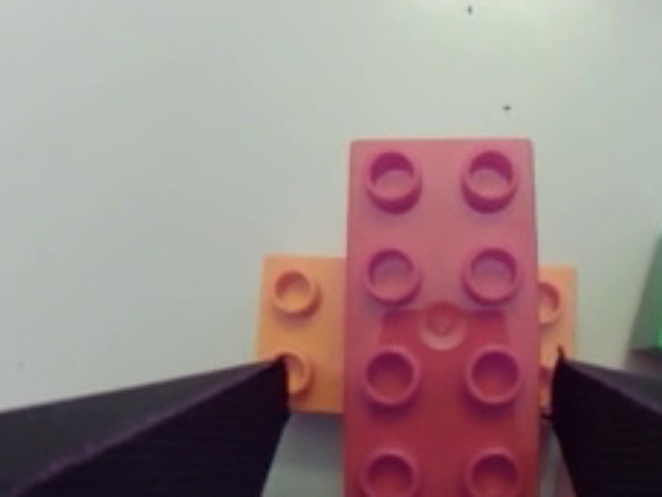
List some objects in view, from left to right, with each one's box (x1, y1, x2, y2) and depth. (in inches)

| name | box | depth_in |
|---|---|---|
| orange toy brick | [257, 254, 344, 413] | 4.9 |
| orange toy brick | [538, 266, 578, 407] | 4.8 |

